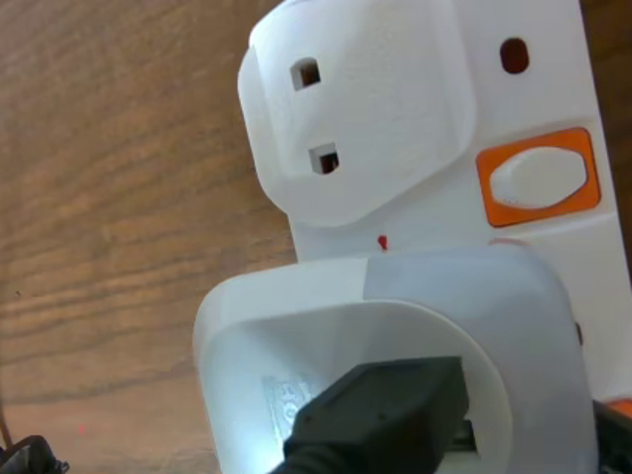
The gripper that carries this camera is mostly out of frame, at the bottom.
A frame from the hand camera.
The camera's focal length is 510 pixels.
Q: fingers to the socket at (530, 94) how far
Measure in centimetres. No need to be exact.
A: 8
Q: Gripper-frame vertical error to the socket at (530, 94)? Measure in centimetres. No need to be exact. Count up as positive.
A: 6
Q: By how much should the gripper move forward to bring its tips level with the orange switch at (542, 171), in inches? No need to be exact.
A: 1
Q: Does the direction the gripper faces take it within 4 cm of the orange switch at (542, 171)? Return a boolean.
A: false
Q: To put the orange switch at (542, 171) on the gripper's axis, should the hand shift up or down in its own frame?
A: up
